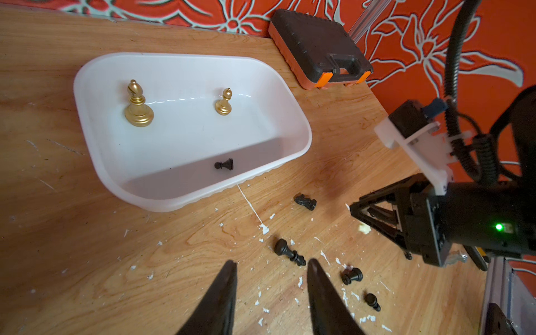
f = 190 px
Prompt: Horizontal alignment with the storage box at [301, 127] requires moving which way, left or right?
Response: Right

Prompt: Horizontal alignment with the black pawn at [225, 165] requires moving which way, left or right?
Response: Left

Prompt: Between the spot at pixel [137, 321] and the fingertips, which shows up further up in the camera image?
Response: The fingertips

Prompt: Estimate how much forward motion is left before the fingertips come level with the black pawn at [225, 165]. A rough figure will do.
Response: 6 inches

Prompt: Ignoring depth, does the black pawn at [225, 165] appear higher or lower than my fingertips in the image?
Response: Higher

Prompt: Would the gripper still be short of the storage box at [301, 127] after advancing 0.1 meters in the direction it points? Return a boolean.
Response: True

